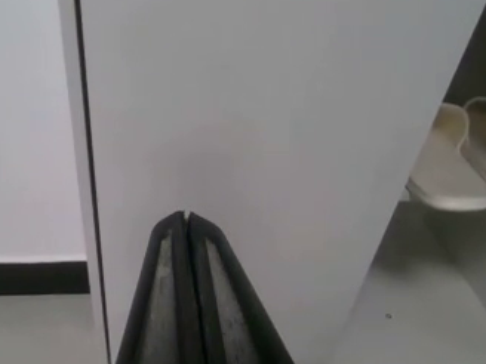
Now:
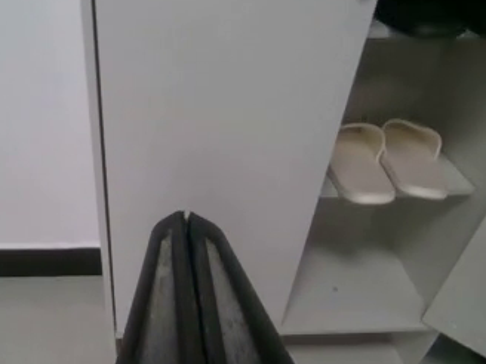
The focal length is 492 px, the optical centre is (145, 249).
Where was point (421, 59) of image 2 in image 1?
out of view
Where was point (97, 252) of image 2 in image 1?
[84, 265]
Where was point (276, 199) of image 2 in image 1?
[335, 205]
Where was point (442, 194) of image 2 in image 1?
out of view
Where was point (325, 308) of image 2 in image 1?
[378, 342]
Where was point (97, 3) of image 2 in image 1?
out of view
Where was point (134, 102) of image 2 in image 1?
[129, 57]
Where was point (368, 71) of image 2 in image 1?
hidden
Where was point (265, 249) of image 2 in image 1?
[314, 274]
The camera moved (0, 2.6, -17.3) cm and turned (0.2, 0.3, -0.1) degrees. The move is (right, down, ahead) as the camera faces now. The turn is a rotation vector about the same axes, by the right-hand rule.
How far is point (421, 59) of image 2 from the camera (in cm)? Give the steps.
In image 1: out of view, so can't triangulate
Estimated depth ≈ 75.0 cm
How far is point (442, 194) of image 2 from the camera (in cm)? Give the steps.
In image 1: out of view, so can't triangulate
Estimated depth ≈ 62.1 cm
